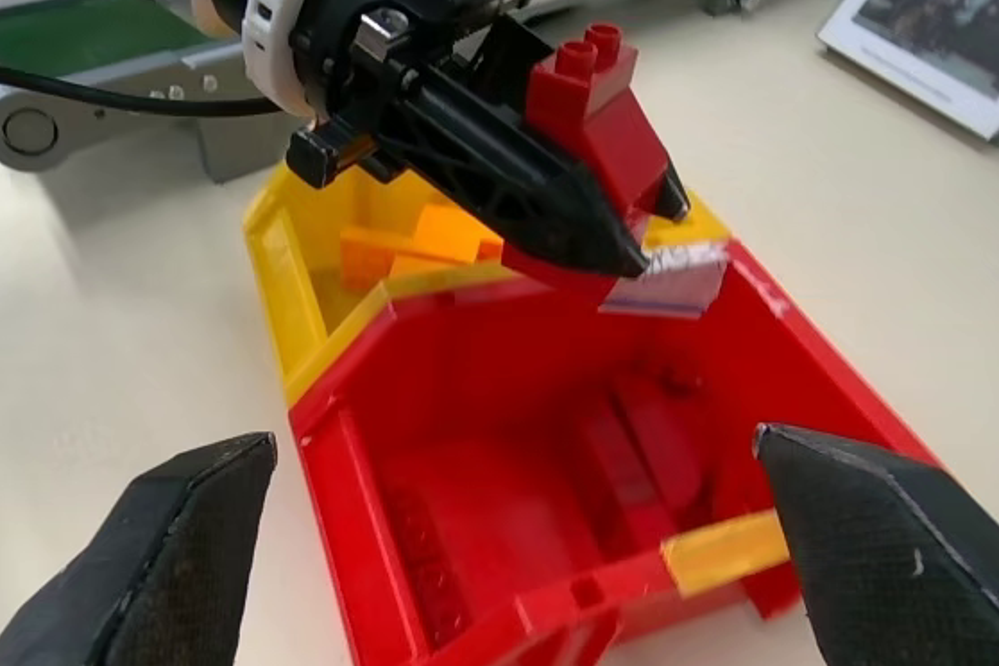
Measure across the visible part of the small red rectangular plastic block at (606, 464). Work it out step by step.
Actual size ≈ 18.1 cm
Edge pixels: (324, 539), (874, 394)
Apparent size = √((874 - 324)² + (539 - 394)²) = 569 px
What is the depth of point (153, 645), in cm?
6.4
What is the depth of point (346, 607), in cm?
20.8
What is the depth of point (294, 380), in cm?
25.1
